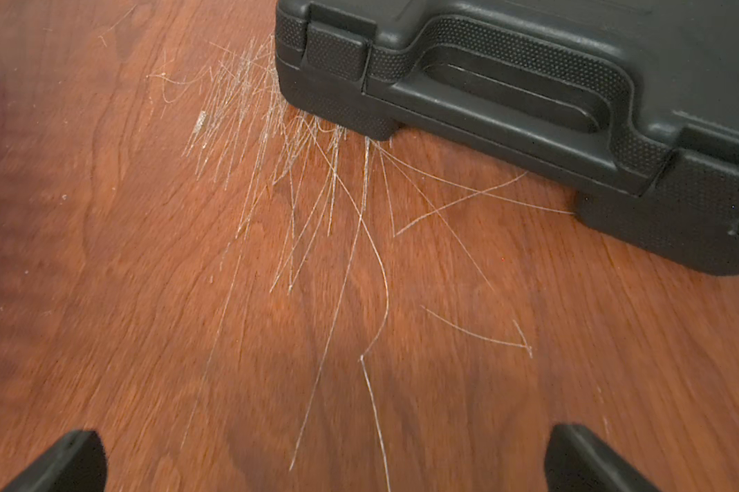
Tell me whether the black hard plastic case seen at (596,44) sits left of the fingers. Return JSON.
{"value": false}
Along the approach vector, what's the offset from the TCP to the black hard plastic case? Measure in centimetres. Return JSON.
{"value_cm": 13.1}
From the wrist camera's point of view, how high or low is the black hard plastic case relative to the gripper's aim? Measure in centimetres. Return JSON. Count up as positive.
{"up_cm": 5.4}
